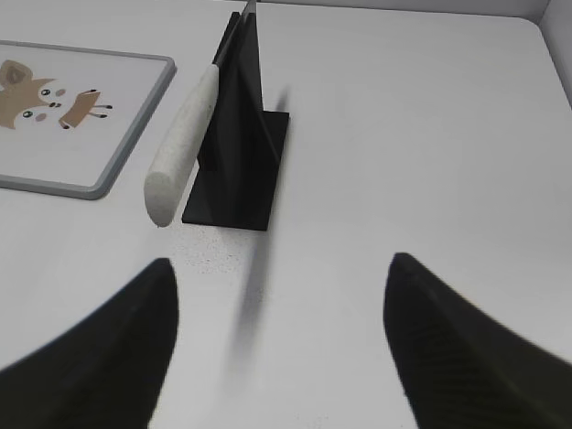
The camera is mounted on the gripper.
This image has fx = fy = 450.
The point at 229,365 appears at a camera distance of 13.2 in.
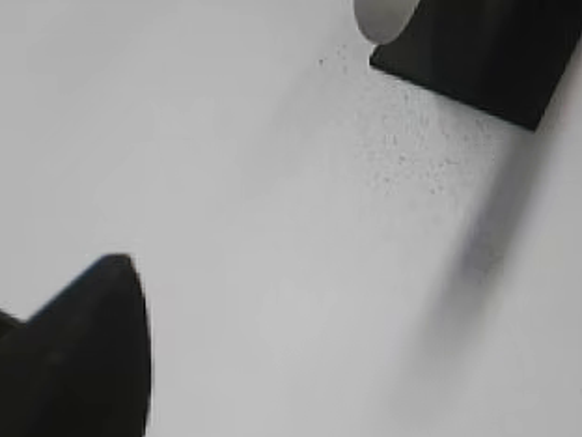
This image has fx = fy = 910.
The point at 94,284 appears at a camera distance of 4.3 in.
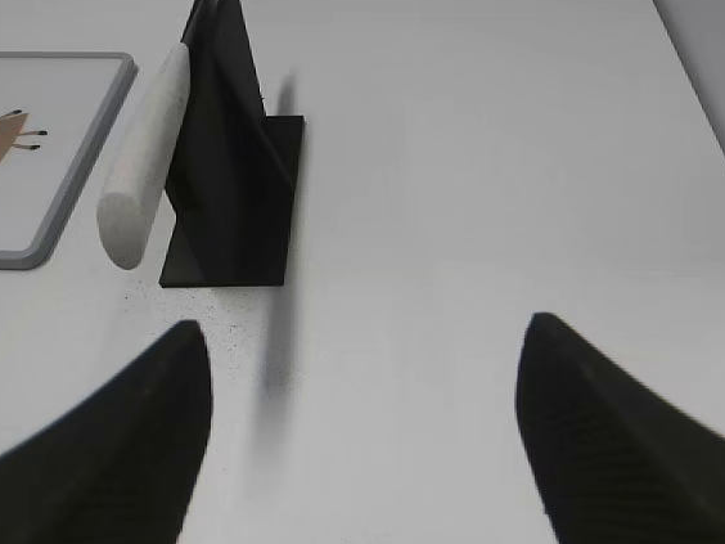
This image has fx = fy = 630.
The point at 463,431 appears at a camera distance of 13.6 in.
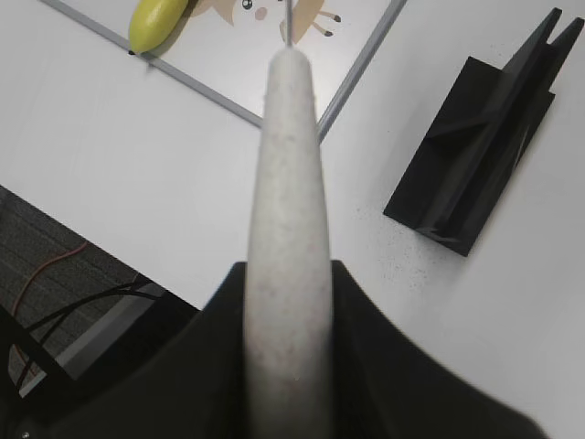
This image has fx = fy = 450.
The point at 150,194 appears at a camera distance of 17.3 in.
